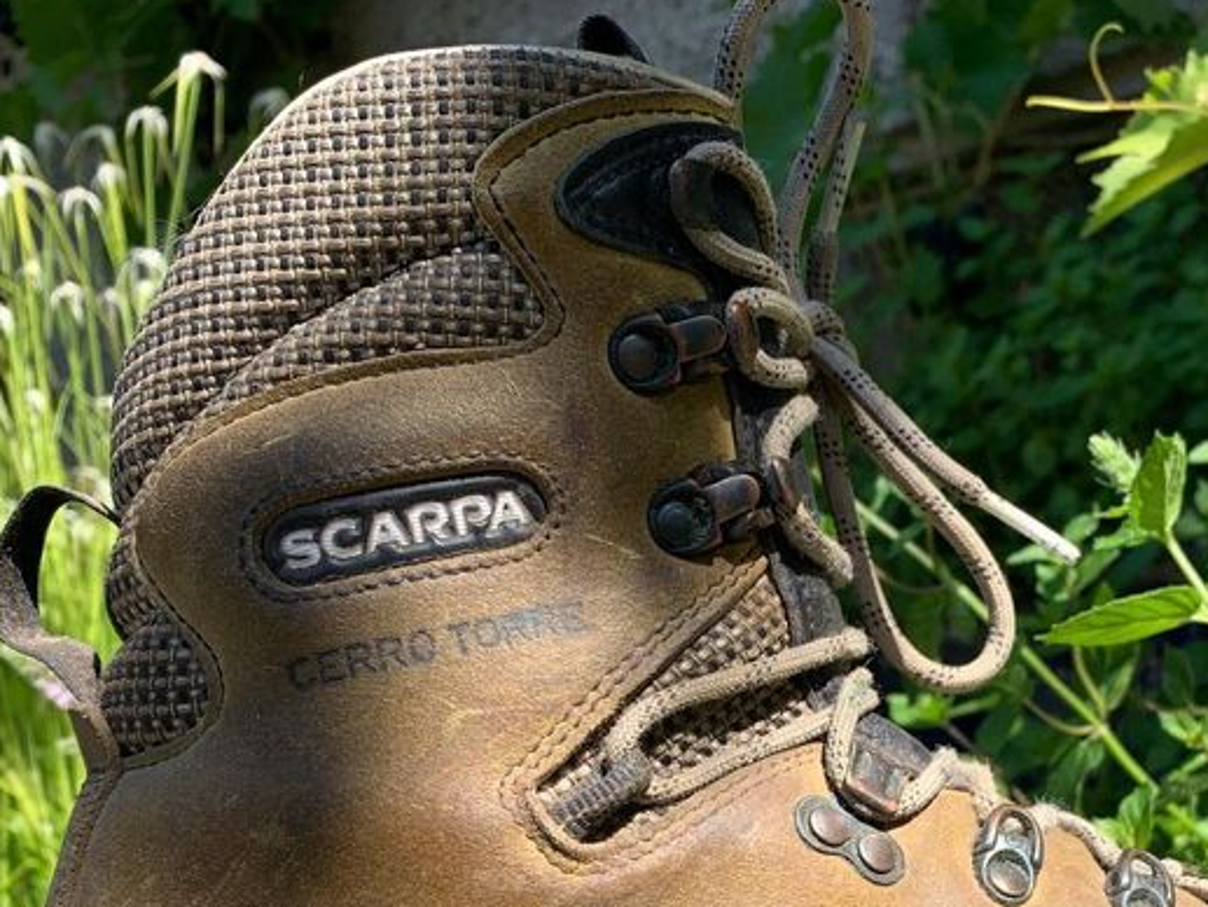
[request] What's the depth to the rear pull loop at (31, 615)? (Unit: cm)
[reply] Roughly 58.5 centimetres
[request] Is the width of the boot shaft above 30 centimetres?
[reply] No
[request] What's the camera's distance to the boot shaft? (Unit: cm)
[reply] Roughly 53.0 centimetres
